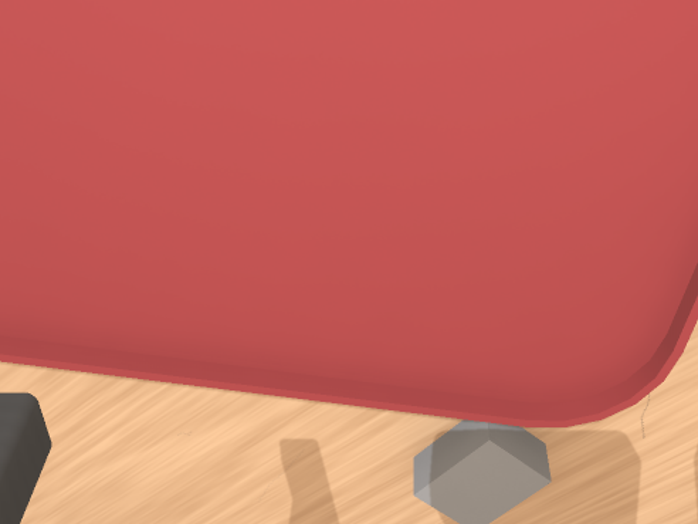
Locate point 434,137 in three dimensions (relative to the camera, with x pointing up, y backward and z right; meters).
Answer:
(0.029, -0.209, 0.020)

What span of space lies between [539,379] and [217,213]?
10.1 centimetres

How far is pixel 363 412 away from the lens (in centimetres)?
26.7

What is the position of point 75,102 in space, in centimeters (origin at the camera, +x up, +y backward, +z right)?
(3.7, -21.0, -6.3)

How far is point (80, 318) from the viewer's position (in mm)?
248

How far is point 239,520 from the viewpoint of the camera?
0.980 feet

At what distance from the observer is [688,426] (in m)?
0.263

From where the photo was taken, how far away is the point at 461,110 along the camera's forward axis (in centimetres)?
20.4

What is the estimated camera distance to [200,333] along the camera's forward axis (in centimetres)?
24.8

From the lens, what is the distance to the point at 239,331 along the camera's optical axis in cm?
24.7

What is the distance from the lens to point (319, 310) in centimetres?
24.1
